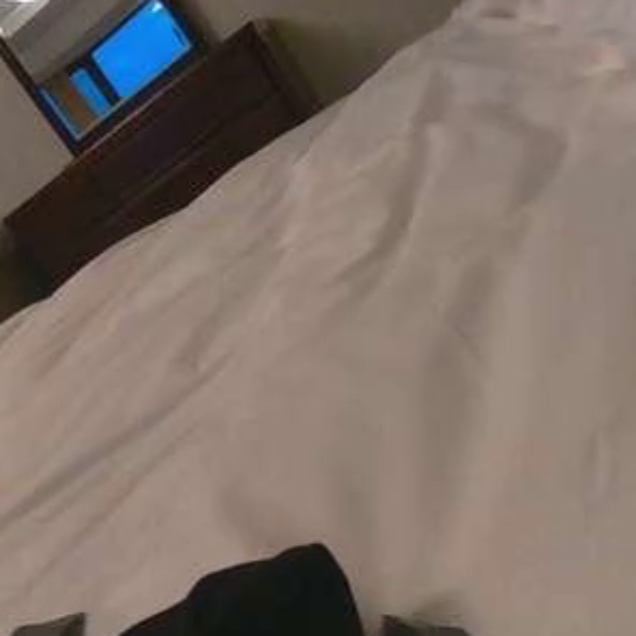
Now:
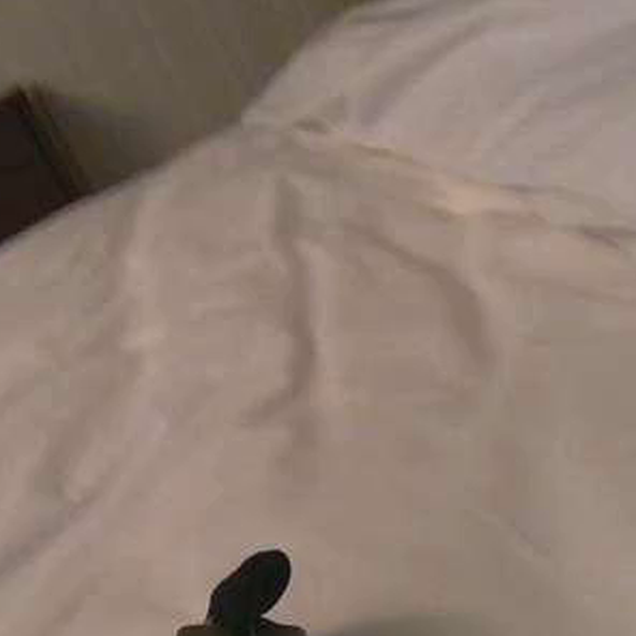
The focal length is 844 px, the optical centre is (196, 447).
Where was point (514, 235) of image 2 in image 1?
[623, 86]
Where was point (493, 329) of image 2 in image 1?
[553, 177]
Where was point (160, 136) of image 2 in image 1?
[397, 51]
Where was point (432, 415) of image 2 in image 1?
[463, 255]
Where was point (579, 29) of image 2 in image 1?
out of view
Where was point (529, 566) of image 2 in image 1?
[460, 352]
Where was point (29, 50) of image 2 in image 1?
out of view
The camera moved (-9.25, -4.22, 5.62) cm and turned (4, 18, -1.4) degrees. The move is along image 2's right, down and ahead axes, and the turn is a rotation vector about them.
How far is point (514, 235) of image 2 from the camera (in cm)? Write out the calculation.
Same point in image 1: (623, 86)
Lens distortion: small
With the camera's turn undone = (623, 86) rotated by (-4, -18, 1.4) degrees = (328, 191)
Parallax in x = 328 − 514 = -186 px
Pixels from centre = 328 − 196 = 132 px
Depth = (focal length × move right − pixels from centre × move ahead) / parallax = (844 × (-9.25) − 132 × 5.62) / (-186) = (-7807 − 741.84) / (-186) = -8548.84 / (-186) = 46.0 cm
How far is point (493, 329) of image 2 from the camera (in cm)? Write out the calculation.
Same point in image 1: (553, 177)
Lens distortion: small
With the camera's turn undone = (553, 177) rotated by (-4, -18, 1.4) degrees = (270, 264)
Parallax in x = 270 − 493 = -223 px
Pixels from centre = 270 − 196 = 74 px
Depth = (focal length × move right − pixels from centre × move ahead) / parallax = (844 × (-9.25) − 74 × 5.62) / (-223) = (-7807 − 415.88) / (-223) = -8222.88 / (-223) = 36.9 cm
